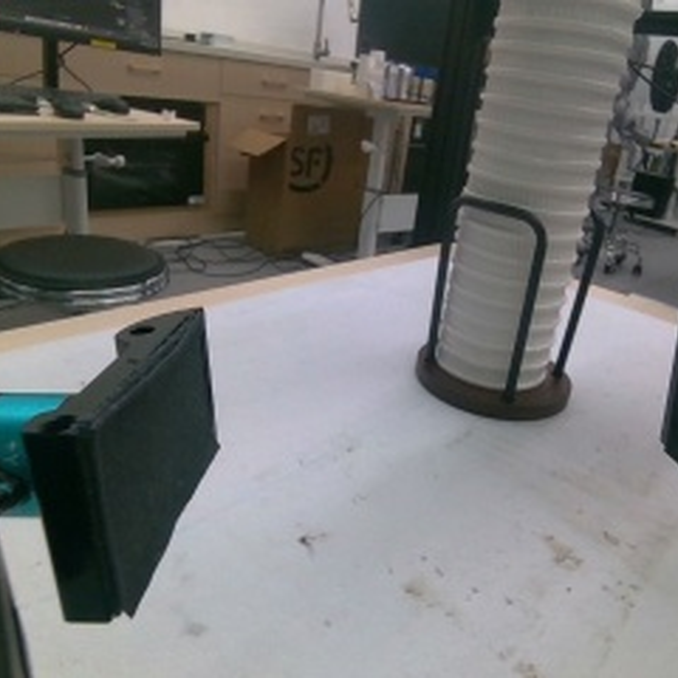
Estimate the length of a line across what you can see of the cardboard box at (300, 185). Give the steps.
Real span ≈ 60.4 cm
Opposite edges: (300, 105), (300, 250)
Span in pixels = 250 - 105 = 145 px
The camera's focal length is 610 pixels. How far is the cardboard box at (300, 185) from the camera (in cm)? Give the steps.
Distance from the camera = focal length × real span / span in pixels = 610 × 60.4 / 145 = 254.1 cm
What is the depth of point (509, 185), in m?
0.351
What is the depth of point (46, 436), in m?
0.061
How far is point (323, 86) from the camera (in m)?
2.334
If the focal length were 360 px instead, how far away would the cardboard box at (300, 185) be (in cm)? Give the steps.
Distance from the camera = focal length × real span / span in pixels = 360 × 60.4 / 145 = 150.0 cm
